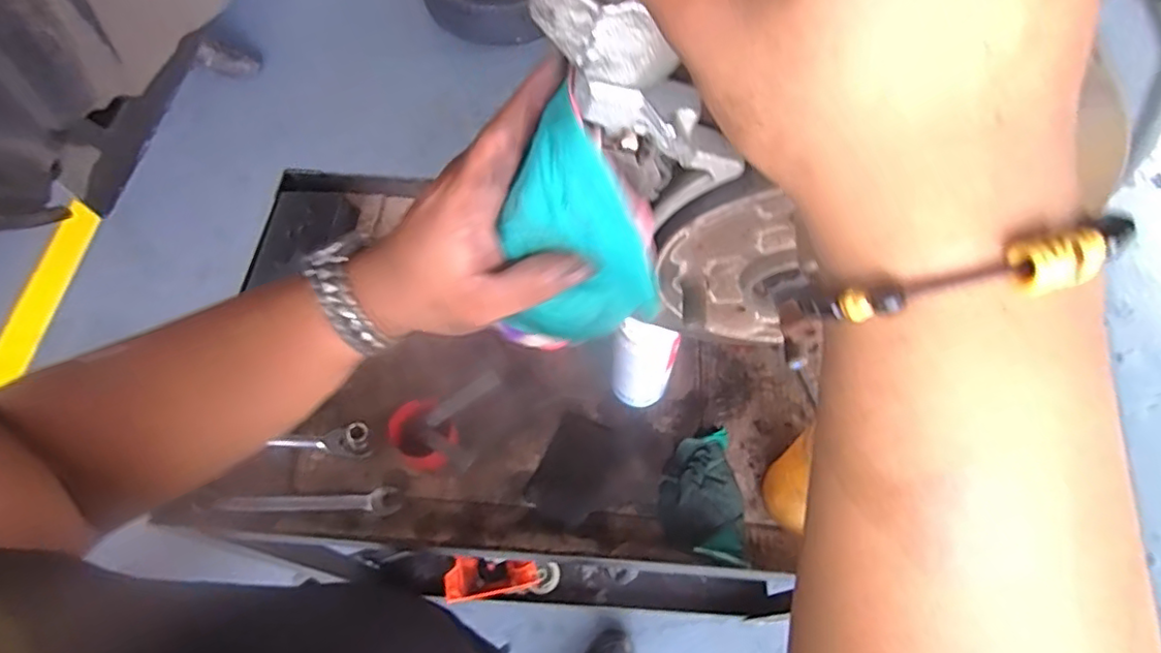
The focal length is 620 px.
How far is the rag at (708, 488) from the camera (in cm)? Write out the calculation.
Endpoints: (720, 427), (732, 566)
Real span ≈ 14.3 cm
Span in pixels = sqrt((732 - 720)^2 + (566 - 427)^2) = 140 px
Depth = focal length * real span / span in pixels = 620 * 14.3 / 140 = 63.3 cm
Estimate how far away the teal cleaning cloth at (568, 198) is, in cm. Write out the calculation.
Endpoints: (568, 80), (572, 343)
Real span ≈ 12.1 cm
Span in pixels = sqrt((572 - 568)^2 + (343 - 80)^2) = 263 px
Depth = focal length * real span / span in pixels = 620 * 12.1 / 263 = 28.5 cm
